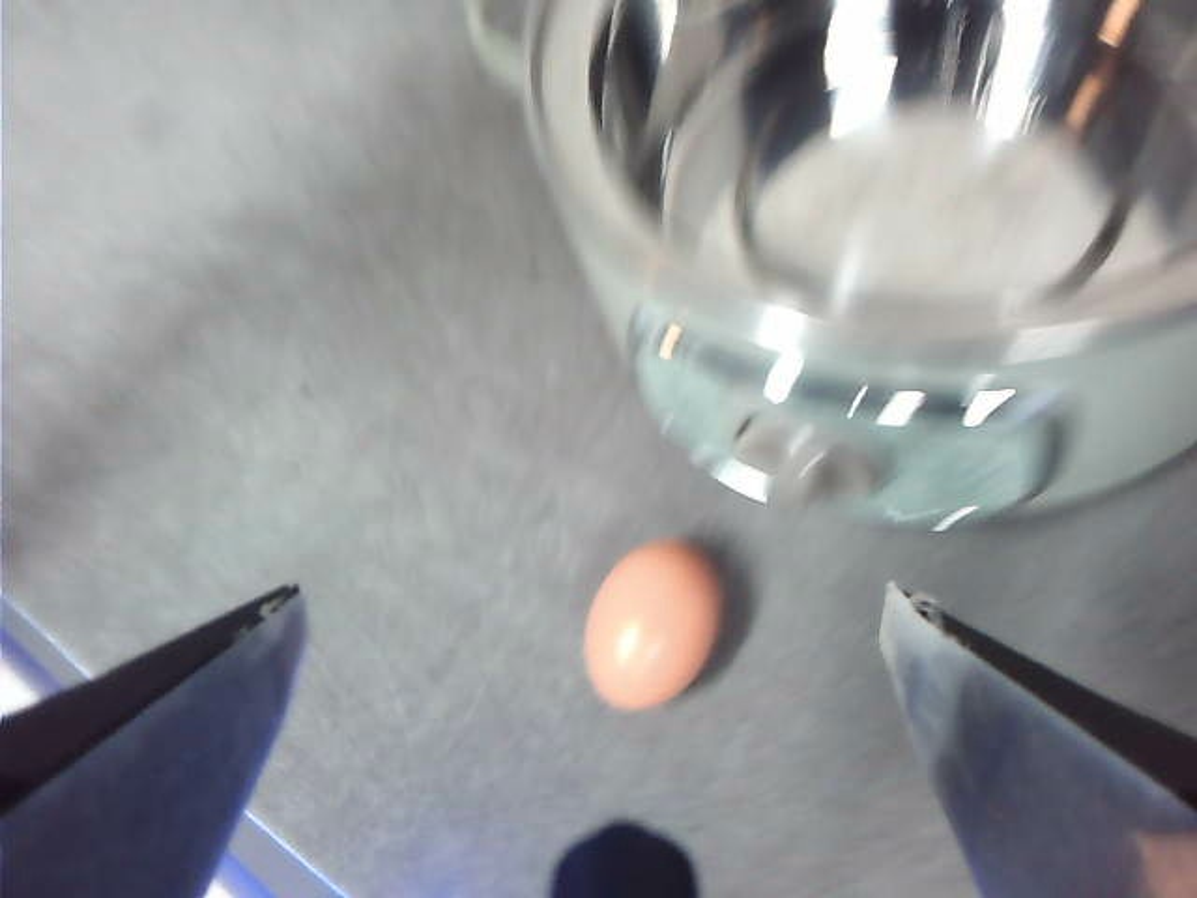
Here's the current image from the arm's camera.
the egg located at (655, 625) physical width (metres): 0.046
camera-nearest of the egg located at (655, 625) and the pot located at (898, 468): pot
